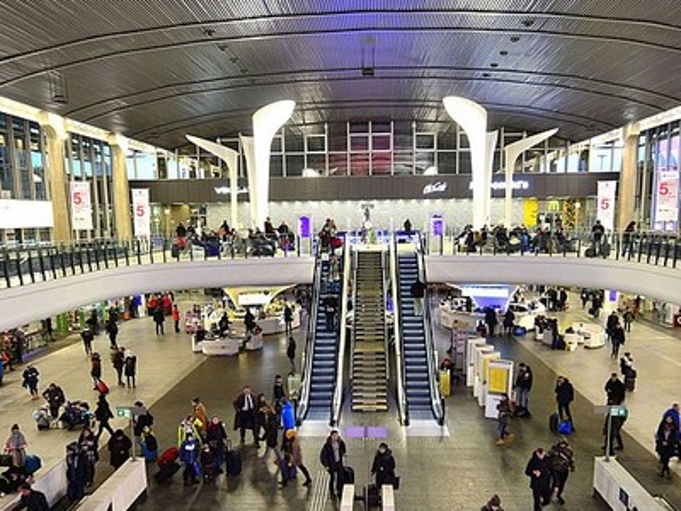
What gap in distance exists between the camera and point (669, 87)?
78.6ft

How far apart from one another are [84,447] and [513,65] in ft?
62.6

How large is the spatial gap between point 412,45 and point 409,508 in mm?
14948

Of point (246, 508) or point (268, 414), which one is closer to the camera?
point (246, 508)

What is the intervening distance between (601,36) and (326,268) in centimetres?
1083

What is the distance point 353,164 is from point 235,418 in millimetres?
26014

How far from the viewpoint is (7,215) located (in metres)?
22.1

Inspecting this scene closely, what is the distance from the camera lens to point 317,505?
33.1ft

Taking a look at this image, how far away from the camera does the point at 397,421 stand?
14.3 metres

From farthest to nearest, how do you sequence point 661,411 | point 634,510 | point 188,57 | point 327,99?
point 327,99 > point 188,57 > point 661,411 > point 634,510

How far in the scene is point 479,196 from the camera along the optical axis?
27511mm

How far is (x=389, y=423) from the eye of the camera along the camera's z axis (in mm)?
14251

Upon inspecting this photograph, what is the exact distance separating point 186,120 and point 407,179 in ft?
39.0

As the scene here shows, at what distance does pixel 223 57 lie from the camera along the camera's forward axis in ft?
69.3

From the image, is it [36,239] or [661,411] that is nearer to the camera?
[661,411]

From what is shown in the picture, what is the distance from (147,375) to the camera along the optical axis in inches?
786

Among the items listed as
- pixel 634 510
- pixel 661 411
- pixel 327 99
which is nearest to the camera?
pixel 634 510

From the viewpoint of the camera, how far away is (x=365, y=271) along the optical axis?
2136 centimetres

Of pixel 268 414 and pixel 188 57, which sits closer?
pixel 268 414

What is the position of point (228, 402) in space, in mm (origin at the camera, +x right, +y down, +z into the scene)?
(-2975, 3980, 16393)

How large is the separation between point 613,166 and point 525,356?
78.4 feet

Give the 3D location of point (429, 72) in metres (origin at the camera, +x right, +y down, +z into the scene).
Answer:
(3.38, -6.75, 24.03)

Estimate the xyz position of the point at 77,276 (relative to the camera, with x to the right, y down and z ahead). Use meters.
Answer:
(-7.61, 0.68, 18.22)
